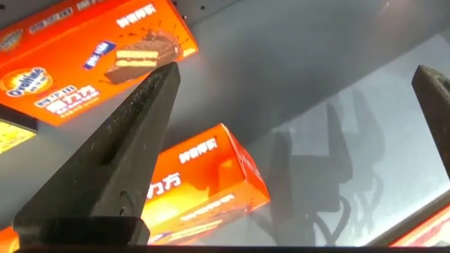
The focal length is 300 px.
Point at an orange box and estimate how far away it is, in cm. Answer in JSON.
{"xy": [81, 51], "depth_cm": 27.3}
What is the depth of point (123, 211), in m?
0.080
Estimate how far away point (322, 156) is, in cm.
27.1
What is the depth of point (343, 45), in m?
0.324
